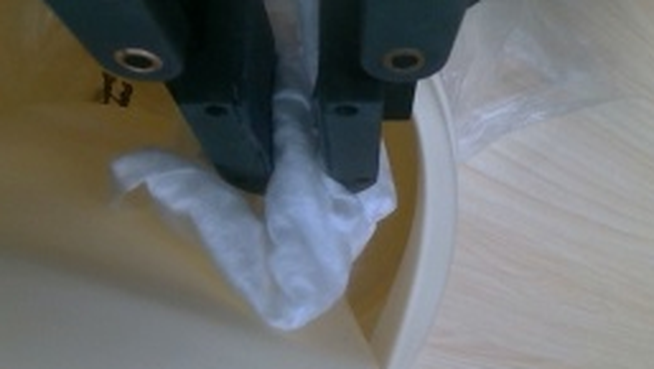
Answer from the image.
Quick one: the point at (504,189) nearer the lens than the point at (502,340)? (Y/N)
Y
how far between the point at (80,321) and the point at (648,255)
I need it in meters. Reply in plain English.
The distance of the point at (80,321) from the point at (648,255) is about 0.354 m.
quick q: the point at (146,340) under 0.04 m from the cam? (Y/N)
N
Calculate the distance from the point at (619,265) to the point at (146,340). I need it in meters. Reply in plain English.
The direct distance between the point at (619,265) and the point at (146,340) works out to 0.338 m.
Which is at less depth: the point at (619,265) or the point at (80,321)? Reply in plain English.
Between the point at (80,321) and the point at (619,265), the nearer to the camera turns out to be the point at (80,321).
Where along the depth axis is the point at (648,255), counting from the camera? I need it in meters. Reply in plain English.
Relative to the camera, the point at (648,255) sits at a depth of 0.343 m.
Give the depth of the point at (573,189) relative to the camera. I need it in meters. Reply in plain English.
Measured from the camera, the point at (573,189) is 0.307 m away.
